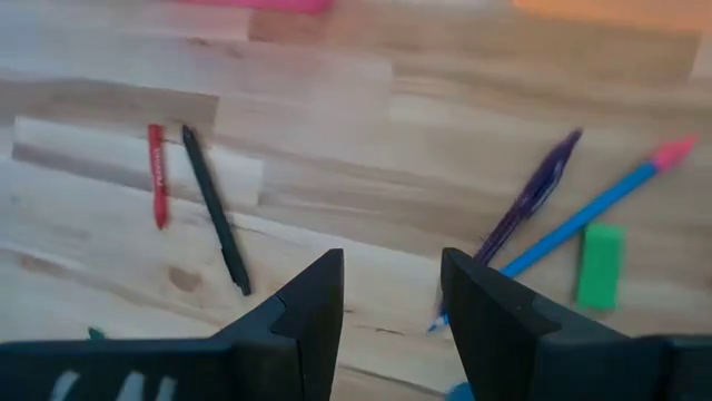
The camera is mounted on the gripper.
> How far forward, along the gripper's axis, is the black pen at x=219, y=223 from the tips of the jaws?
16.5 centimeters
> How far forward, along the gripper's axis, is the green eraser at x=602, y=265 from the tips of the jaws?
8.8 centimeters
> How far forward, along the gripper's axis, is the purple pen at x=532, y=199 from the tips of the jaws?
11.3 centimeters
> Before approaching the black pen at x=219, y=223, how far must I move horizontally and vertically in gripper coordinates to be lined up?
Left 12.5 centimeters; down 6.1 centimeters
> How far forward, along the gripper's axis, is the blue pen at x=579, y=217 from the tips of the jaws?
10.3 centimeters
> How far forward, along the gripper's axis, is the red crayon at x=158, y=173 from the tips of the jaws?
20.0 centimeters
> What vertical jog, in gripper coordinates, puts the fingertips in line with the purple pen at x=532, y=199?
Down 2.2 centimeters
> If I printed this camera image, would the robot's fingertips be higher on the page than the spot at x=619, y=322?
Yes
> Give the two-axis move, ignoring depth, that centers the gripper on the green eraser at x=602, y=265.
Right 13.0 centimeters; down 5.4 centimeters
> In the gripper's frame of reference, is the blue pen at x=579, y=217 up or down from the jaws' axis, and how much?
Down 2.9 centimeters
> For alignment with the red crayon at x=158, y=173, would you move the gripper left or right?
Left
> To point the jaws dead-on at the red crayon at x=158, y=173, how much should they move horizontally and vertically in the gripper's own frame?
Left 18.7 centimeters; down 3.0 centimeters
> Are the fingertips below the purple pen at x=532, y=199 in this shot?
Yes
